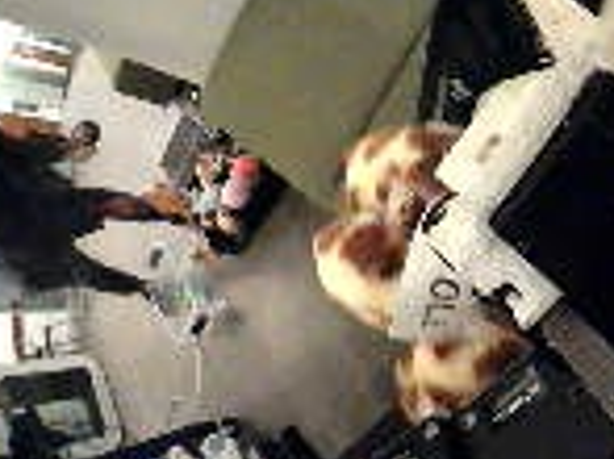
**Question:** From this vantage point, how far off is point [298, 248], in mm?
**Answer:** Its depth is about 1157 mm.

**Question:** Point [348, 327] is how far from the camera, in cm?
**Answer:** Depth: 99.5 cm.

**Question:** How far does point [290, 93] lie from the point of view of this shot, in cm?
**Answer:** The camera is 60.8 cm from point [290, 93].

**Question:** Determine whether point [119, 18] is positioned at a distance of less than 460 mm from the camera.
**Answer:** No.

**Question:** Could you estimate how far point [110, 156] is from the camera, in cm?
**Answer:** Maybe 323.7 cm.

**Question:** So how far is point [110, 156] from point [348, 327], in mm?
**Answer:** It's about 3462 mm.

